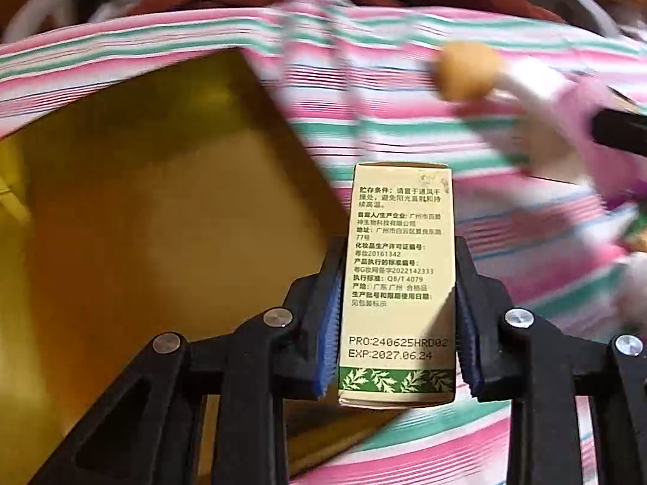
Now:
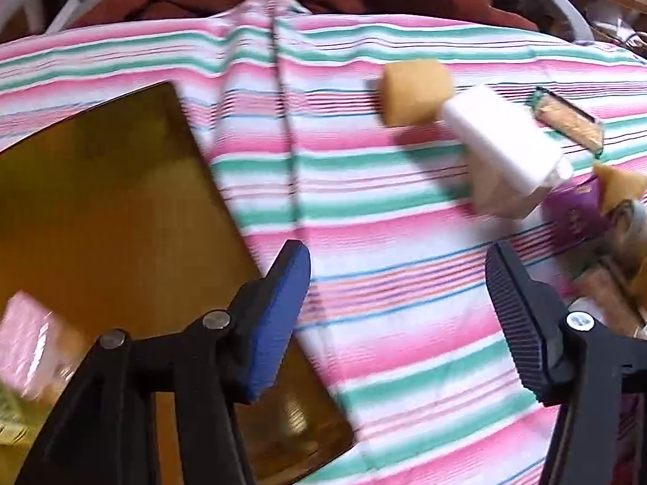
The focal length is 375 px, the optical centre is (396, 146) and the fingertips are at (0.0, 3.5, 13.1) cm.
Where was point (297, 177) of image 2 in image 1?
[362, 140]
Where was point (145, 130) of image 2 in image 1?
[208, 96]
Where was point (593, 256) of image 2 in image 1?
[644, 217]
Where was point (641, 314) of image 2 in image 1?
out of view
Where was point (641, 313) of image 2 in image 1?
out of view
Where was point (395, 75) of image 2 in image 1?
[449, 55]
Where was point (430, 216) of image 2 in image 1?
[491, 178]
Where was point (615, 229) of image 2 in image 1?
out of view
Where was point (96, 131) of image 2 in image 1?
[158, 94]
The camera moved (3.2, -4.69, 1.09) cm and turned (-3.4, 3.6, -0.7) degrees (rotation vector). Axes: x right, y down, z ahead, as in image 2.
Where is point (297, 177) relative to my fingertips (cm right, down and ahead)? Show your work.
Match in image 1: (362, 140)
Lens distortion: small
With the camera's turn undone = (362, 140) rotated by (3.4, -3.6, 0.7) degrees = (338, 117)
Shift in y = 117 - 177 = -60 px
Pixels from centre = 117 - 146 = -29 px
Depth = (focal length * move down - pixels from centre * move ahead) / shift = (375 * (-4.69) - (-29) * 1.09) / (-60) = (-1758.75 - (-31.61)) / (-60) = -1727.14 / (-60) = 28.8 cm
Right of the camera ~ -7.9 cm
Down from the camera ~ 2.4 cm
Offset = (right, down, depth) - fingertips = (-7.9, 2.4, 28.8) - (0.0, 3.5, 13.1) = (-7.9, -1.1, 15.7) cm
Would the fingertips close on that exact spot? no
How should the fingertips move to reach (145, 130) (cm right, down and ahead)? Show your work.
Match in image 1: (208, 96)
Lens distortion: large, but it mostly cancels out here
With the camera's turn undone = (208, 96) rotated by (3.4, -3.6, 0.7) degrees = (176, 68)
Shift in y = 68 - 130 = -62 px
Pixels from centre = 68 - 146 = -78 px
Depth = (focal length * move down - pixels from centre * move ahead) / shift = (375 * (-4.69) - (-78) * 1.09) / (-62) = (-1758.75 - (-85.02)) / (-62) = -1673.73 / (-62) = 27.0 cm
Right of the camera ~ -21.6 cm
Down from the camera ~ -1.4 cm
Offset = (right, down, depth) - fingertips = (-21.6, -1.4, 27.0) - (0.0, 3.5, 13.1) = (-21.6, -4.9, 13.9) cm
Would the fingertips close on that exact spot? no
